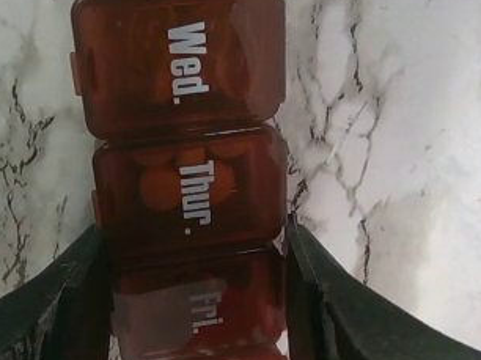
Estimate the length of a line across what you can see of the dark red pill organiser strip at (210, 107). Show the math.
True span: about 3.8 cm
Edges: (85, 117), (279, 103)
Span in the image = sqrt((279 - 85)^2 + (117 - 103)^2) = 195 px
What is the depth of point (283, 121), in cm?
15.0
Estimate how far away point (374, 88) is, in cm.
15.2
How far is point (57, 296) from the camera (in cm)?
9.9
